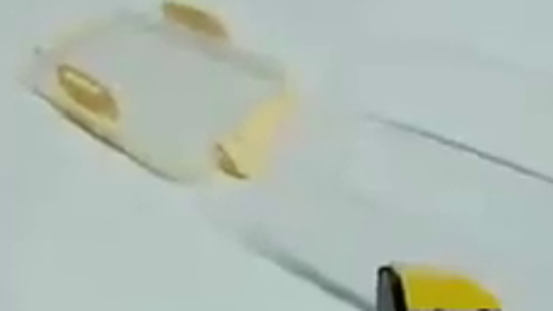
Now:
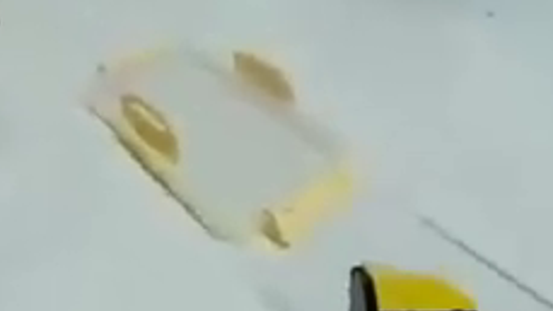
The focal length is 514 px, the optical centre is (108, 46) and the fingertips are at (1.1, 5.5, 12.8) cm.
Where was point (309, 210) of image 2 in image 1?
[260, 136]
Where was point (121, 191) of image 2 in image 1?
[69, 158]
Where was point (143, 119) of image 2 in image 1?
[78, 86]
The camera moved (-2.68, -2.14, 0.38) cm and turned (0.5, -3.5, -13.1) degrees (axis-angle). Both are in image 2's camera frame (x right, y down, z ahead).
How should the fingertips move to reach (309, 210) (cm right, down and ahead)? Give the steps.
In image 1: (260, 136)
Lens distortion: too large to triangulate
Depth ≈ 26.4 cm
Right of the camera ≈ 11.3 cm
Down from the camera ≈ 9.3 cm
From the fingertips = (right, down, depth) - fingertips = (11.3, 9.3, 26.4) - (1.1, 5.5, 12.8) = (10.2, 3.8, 13.6) cm
Between the fingers? no
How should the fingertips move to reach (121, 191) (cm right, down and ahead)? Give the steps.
In image 1: (69, 158)
Lens distortion: small
Without the rotation = (69, 158) rotated by (-0.5, 3.5, 13.1) degrees = (75, 154)
Disparity in x = 75 - 121 = -46 px
Pixels from centre = 75 - 108 = -33 px
Depth = (focal length * move right - pixels from centre * move ahead) / disparity = (514 * (-2.68) - (-33) * 0.38) / (-46) = (-1377.52 - (-12.54)) / (-46) = -1364.98 / (-46) = 29.7 cm
Right of the camera ≈ 0.8 cm
Down from the camera ≈ 8.7 cm
From the fingertips = (right, down, depth) - fingertips = (0.8, 8.7, 29.7) - (1.1, 5.5, 12.8) = (-0.3, 3.2, 16.9) cm
Between the fingers? no
